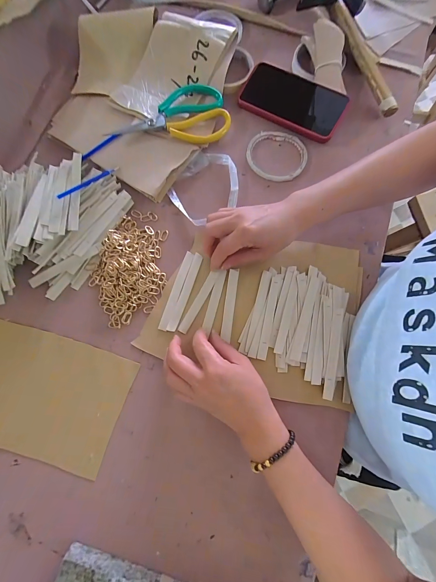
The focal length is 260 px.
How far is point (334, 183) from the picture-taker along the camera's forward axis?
0.33 meters

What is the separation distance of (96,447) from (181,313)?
0.635 ft

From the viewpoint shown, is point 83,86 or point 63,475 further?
point 83,86

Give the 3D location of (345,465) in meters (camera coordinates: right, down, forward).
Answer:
(0.197, 0.269, 0.395)

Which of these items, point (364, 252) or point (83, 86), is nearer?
point (364, 252)

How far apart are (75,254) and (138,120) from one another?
228 millimetres

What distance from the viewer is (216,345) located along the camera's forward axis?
320 mm

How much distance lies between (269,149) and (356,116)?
154mm

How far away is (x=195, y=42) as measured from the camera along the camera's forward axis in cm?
41.3

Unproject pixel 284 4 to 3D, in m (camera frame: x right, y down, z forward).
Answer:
(0.120, -0.515, 0.462)

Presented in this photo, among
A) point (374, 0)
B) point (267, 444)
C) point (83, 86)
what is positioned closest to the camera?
point (267, 444)

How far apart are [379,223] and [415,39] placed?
364 millimetres

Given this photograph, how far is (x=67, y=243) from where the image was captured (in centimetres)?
35.8

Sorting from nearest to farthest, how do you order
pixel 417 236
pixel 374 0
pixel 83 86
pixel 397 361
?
pixel 397 361 → pixel 83 86 → pixel 374 0 → pixel 417 236

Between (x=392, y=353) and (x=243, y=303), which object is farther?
(x=243, y=303)

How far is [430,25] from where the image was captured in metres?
0.46

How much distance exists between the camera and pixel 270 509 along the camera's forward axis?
1.028 feet

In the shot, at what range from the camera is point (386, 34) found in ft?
1.46

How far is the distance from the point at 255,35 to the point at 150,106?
24.2cm

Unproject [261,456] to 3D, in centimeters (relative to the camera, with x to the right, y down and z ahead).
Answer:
(4.5, 17.3, 26.9)

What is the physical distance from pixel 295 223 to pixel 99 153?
31.2 centimetres

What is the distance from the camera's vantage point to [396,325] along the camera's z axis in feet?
0.78

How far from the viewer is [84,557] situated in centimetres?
28.9
